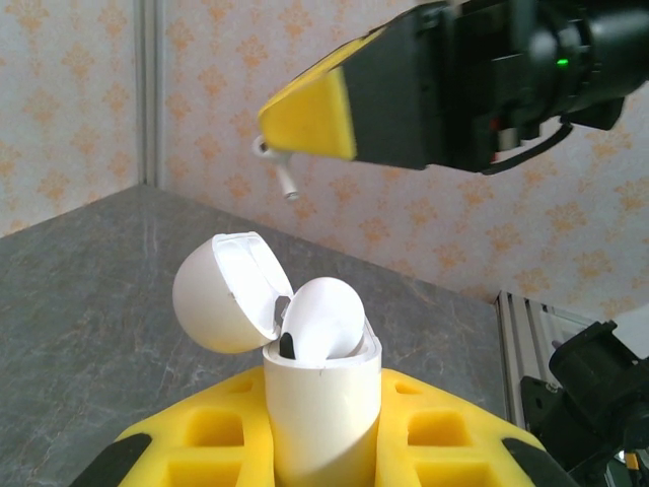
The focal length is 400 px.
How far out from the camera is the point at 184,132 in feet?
2.560

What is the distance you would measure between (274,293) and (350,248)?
690 millimetres

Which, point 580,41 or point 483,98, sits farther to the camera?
point 580,41

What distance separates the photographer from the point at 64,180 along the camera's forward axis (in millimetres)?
660

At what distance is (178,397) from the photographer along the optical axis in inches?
15.51

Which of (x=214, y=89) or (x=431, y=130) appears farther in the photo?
(x=214, y=89)

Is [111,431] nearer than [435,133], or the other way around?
[435,133]

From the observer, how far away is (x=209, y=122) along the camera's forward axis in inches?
29.67

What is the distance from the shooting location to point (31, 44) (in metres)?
0.544

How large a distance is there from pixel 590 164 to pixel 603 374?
36.1 centimetres

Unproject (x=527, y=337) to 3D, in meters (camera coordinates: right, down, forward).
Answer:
(0.314, 0.140, 0.597)

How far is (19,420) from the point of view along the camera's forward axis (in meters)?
0.344

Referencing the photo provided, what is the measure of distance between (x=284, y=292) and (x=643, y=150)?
0.674 metres

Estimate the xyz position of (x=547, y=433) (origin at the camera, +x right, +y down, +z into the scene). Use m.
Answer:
(0.235, 0.195, 0.408)

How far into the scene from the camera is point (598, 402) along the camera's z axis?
0.338 m

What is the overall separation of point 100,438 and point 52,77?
524 mm

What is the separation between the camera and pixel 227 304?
62 millimetres

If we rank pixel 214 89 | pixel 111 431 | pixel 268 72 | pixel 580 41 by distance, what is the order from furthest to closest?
pixel 214 89, pixel 268 72, pixel 111 431, pixel 580 41

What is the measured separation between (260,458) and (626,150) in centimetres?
69.0

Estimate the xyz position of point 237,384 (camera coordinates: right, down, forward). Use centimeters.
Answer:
(-1.6, 2.8, 8.0)

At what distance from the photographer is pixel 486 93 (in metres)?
0.153

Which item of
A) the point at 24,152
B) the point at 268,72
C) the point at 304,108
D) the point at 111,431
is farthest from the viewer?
the point at 268,72

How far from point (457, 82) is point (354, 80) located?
0.155ft
